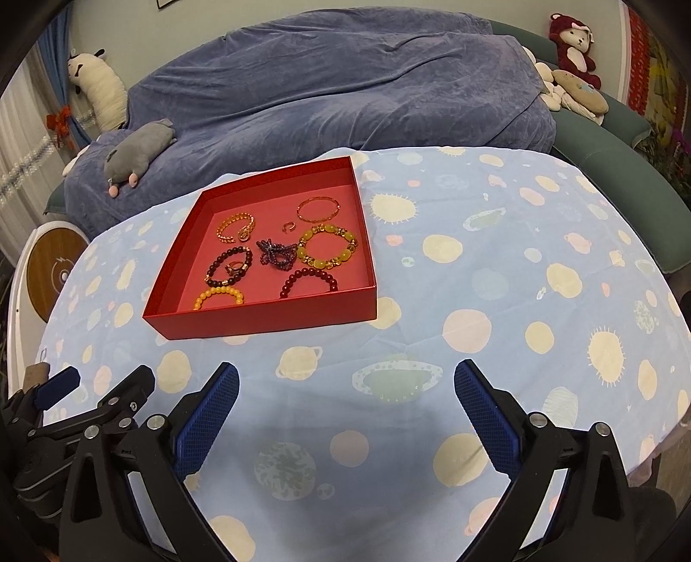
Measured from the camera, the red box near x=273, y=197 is 15.3 inches away.
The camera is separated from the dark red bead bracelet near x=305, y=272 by 11.2 inches.
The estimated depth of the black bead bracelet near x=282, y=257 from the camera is 12.1 inches.
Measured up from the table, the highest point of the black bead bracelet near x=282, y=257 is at 0.6 inches.
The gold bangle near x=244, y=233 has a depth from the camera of 13.5 inches.
